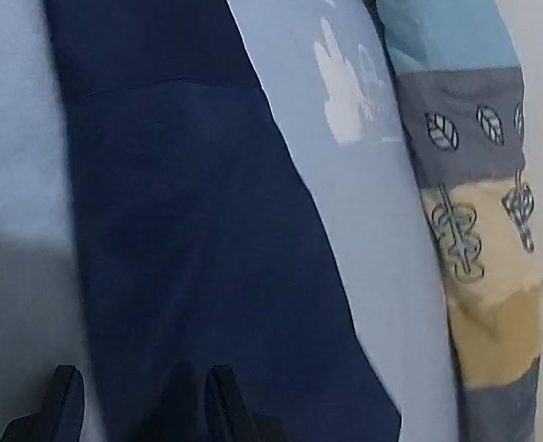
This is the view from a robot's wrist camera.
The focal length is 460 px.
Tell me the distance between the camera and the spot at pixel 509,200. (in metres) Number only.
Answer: 0.500
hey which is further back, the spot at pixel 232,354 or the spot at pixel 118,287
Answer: spot at pixel 232,354
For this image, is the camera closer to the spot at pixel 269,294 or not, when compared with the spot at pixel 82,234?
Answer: No
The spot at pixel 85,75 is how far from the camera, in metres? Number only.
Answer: 0.120
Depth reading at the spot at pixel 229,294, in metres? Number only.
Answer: 0.149
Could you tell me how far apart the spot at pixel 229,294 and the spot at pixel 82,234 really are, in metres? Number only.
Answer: 0.056
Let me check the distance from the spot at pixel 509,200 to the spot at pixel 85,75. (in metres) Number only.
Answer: 0.511
